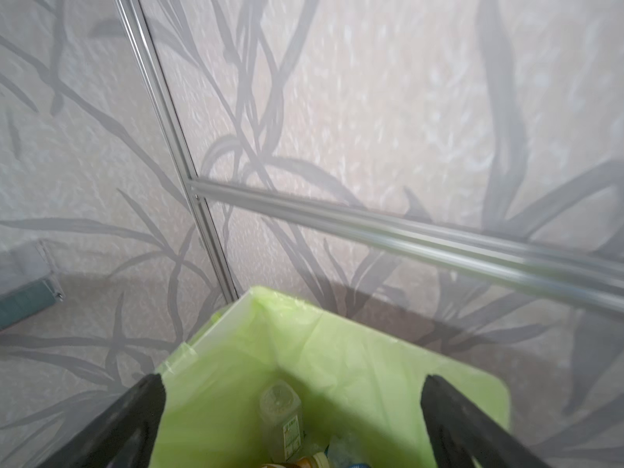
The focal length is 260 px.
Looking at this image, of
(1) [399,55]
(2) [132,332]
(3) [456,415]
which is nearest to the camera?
(3) [456,415]

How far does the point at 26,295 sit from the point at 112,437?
1.751 feet

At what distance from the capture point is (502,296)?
0.299 meters

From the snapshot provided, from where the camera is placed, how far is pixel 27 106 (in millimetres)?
400

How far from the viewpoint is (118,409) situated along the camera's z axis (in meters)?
0.070

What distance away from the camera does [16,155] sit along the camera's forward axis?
40.0 centimetres

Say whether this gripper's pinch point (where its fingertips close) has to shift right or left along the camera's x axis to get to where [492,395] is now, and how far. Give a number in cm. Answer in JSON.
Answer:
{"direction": "right", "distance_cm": 15.3}

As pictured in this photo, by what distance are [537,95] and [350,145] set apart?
169mm

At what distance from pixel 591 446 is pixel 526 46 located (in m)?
0.384

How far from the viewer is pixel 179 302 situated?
0.685m

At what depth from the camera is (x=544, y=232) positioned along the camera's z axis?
0.250 meters

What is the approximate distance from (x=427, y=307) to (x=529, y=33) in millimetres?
278

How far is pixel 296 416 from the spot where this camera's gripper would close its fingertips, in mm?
368

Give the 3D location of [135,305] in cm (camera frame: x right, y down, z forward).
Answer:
(-42.6, 16.2, 59.8)

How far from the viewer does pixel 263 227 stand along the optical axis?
1.765 ft

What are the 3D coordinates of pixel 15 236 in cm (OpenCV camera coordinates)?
(-52.2, 0.4, 41.9)

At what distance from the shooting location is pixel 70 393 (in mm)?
527

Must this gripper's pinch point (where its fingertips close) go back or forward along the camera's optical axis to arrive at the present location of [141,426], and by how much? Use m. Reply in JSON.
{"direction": "back", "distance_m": 0.018}

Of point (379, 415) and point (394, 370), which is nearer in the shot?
point (394, 370)

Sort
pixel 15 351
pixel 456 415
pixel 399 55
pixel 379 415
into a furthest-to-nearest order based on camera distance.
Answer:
pixel 15 351 > pixel 379 415 > pixel 399 55 > pixel 456 415

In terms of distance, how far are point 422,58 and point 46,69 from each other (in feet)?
1.906

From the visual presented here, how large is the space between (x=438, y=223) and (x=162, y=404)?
297 mm

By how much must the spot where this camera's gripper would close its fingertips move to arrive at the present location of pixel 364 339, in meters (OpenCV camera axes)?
(0.064, 0.055, 0.195)

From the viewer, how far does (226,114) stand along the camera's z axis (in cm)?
45.4

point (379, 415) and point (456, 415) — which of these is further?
point (379, 415)

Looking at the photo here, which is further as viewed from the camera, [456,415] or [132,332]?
[132,332]

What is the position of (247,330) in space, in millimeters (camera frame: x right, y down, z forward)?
(-88, 121, 348)
